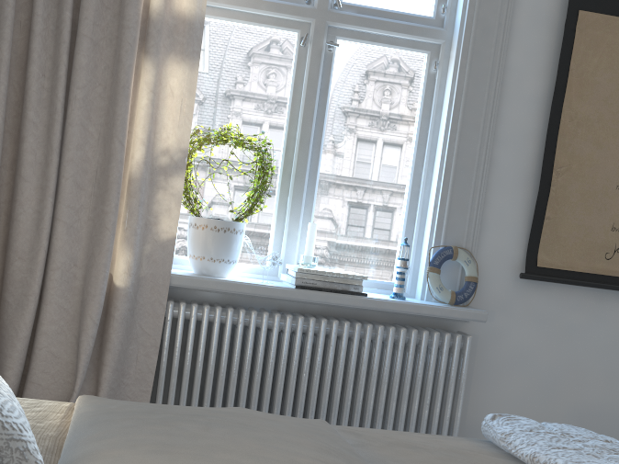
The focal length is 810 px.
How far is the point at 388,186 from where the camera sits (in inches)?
129

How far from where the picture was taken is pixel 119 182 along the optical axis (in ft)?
8.81

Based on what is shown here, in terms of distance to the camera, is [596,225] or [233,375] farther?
[596,225]

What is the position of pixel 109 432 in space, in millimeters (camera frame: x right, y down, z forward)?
(-324, 325, 1289)

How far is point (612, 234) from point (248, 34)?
5.33ft

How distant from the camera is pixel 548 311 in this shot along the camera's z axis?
3289mm

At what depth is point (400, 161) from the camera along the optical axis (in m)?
3.29

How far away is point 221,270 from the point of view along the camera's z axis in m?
2.97

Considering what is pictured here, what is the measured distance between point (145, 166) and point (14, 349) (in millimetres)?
746

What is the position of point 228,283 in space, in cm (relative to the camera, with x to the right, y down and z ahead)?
(-29, 18, 287)

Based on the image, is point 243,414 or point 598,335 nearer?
point 243,414

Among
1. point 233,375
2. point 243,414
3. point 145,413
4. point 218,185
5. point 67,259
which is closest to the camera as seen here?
point 145,413

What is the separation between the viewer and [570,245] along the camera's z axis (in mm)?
3269

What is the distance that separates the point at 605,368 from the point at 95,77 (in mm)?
2278

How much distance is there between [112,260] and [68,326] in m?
0.27

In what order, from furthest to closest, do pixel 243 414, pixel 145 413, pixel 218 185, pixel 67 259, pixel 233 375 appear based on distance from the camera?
pixel 218 185 → pixel 233 375 → pixel 67 259 → pixel 243 414 → pixel 145 413

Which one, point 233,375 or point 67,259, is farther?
point 233,375

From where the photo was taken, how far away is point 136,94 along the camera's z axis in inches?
110

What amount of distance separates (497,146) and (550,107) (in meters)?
0.26

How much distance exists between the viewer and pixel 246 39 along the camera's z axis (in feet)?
10.4

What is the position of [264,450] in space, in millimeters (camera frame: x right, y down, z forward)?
(-70, 336, 1230)

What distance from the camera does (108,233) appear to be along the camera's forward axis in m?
2.67

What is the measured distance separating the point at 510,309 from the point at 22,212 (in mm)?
1881
